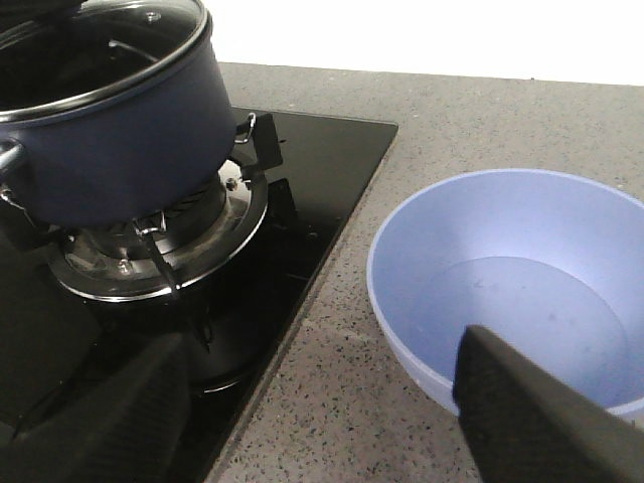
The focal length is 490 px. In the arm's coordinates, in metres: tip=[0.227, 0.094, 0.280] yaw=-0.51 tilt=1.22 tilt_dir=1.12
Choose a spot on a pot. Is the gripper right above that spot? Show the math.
Pot: pixel (117, 121)
Going straight down, the gripper lands: below the picture
Error right in the picture ≈ -0.111 m
Error up in the picture ≈ 0.172 m
Picture right, in the arm's axes = (cos(yaw), sin(yaw)) = (cos(-0.51), sin(-0.51)) = (0.873, -0.488)
Picture up, in the arm's axes = (-sin(yaw), cos(yaw)) = (0.488, 0.873)
Move = error right · picture right + error up · picture up = -0.111 · (0.873, -0.488) + 0.172 · (0.488, 0.873) = (-0.013, 0.204) m
Target = tip + move = (0.227, 0.094) + (-0.013, 0.204) = (0.214, 0.298) m
Length of the move = √((-0.013)² + 0.204²) = 0.204 m
Lined up (within 0.02 m)? 0.204 ≥ 0.02, so no
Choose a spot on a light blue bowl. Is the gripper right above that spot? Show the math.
Light blue bowl: pixel (526, 254)
Going straight down, the gripper lands: below the picture
Error right in the picture ≈ 0.105 m
Error up in the picture ≈ 0.148 m
Picture right, in the arm's axes = (cos(yaw), sin(yaw)) = (cos(-0.51), sin(-0.51)) = (0.873, -0.488)
Picture up, in the arm's axes = (-sin(yaw), cos(yaw)) = (0.488, 0.873)
Move = error right · picture right + error up · picture up = 0.105 · (0.873, -0.488) + 0.148 · (0.488, 0.873) = (0.164, 0.078) m
Target = tip + move = (0.227, 0.094) + (0.164, 0.078) = (0.391, 0.172) m
Length of the move = √(0.164² + 0.078²) = 0.182 m
Lined up (within 0.02 m)? 0.182 ≥ 0.02, so no
